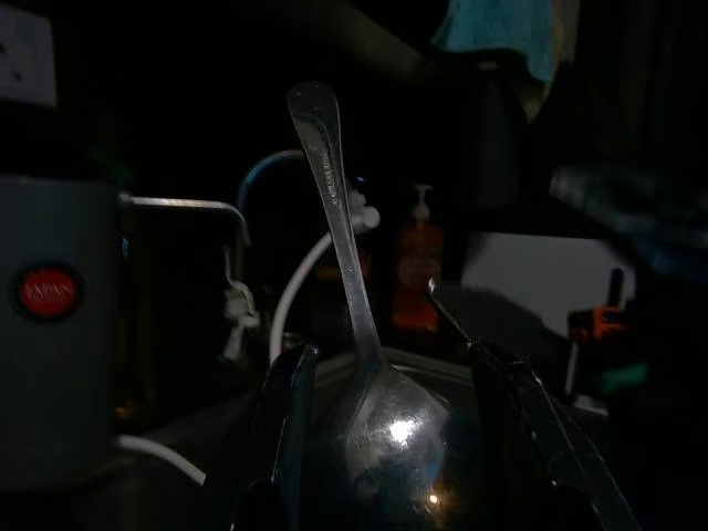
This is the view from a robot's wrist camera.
the point at column 425, row 507 depth value ... 89 mm
the point at column 128, row 464 vs the point at column 294, row 485 depth delta ... 333 mm
point-to-point distance the point at column 185, row 489–the point at column 425, row 507 ... 430 mm
